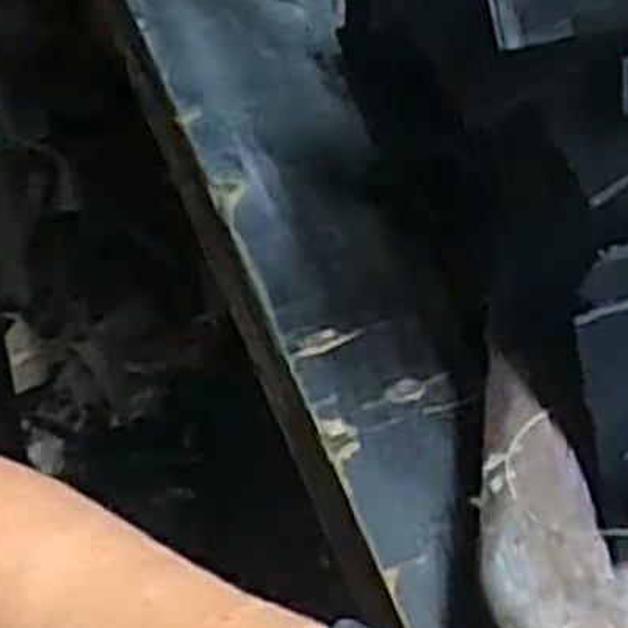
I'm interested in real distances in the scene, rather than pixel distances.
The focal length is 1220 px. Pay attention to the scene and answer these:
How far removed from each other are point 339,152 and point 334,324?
0.069 meters

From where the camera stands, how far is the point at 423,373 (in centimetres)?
38.8

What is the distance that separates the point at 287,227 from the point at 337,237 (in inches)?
0.69

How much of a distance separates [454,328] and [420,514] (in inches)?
2.41

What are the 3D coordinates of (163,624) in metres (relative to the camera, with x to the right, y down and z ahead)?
(-0.036, 0.073, 0.292)

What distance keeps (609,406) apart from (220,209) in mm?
149

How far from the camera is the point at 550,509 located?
13.62 inches

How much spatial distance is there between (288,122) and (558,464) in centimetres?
16.2

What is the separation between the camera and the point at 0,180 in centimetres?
124.6

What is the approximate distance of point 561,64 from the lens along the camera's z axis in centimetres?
31.8

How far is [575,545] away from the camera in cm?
34.2

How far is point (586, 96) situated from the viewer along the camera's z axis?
322mm

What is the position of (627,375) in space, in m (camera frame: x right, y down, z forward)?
(0.091, 0.018, 0.353)

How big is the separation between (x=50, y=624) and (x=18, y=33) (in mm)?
1165

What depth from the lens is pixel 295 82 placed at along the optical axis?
1.466ft

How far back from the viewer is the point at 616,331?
0.347 m

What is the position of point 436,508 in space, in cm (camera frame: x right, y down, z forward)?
(3.7, 5.8, 36.7)

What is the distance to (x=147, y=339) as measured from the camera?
1.198 m
